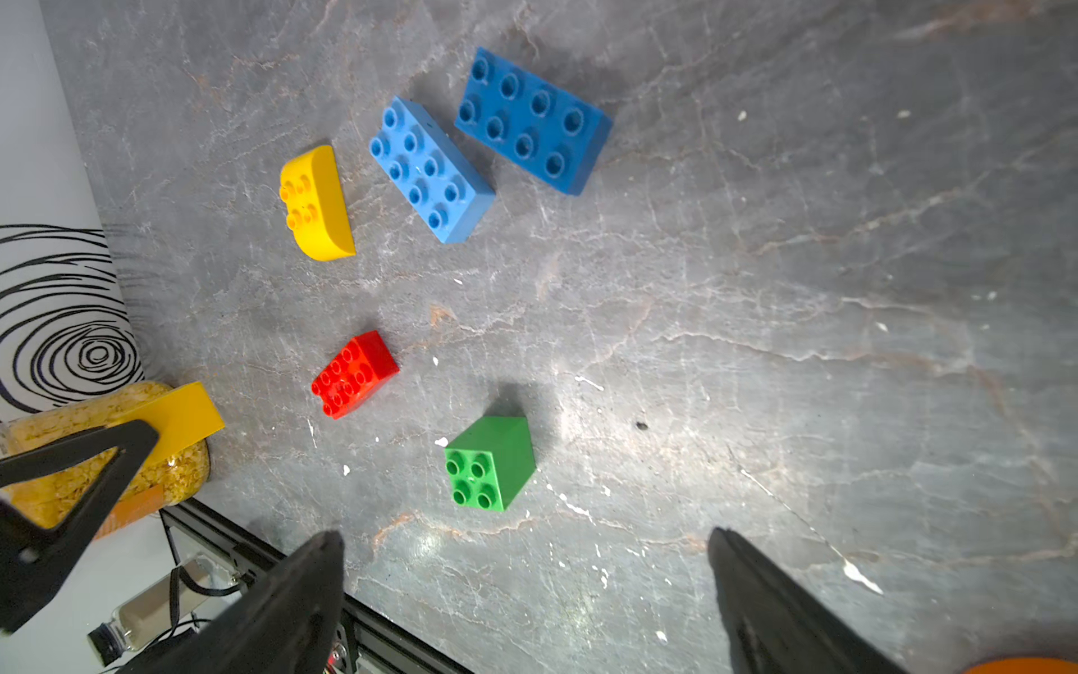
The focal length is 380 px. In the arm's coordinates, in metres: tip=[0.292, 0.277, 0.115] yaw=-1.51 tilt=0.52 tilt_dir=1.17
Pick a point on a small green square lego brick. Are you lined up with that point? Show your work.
Small green square lego brick: pixel (488, 455)
Going straight down, the gripper lands at: (629, 398)
Gap right in the image ~ -0.059 m
Gap up in the image ~ -0.026 m
Image right, in the arm's axes = (cos(yaw), sin(yaw)) = (cos(-1.51), sin(-1.51)) = (0.061, -0.998)
Image up, in the arm's axes = (-sin(yaw), cos(yaw)) = (0.998, 0.061)
Move = gap right * image right + gap up * image up = -0.059 * (0.061, -0.998) + (-0.026) * (0.998, 0.061) = (-0.030, 0.057) m
New position = tip + move = (0.292, 0.277) + (-0.030, 0.057) = (0.262, 0.334) m
Length of the move = sqrt((-0.030)**2 + 0.057**2) = 0.064 m
Lined up (within 0.02 m)? 0.064 >= 0.02, so no
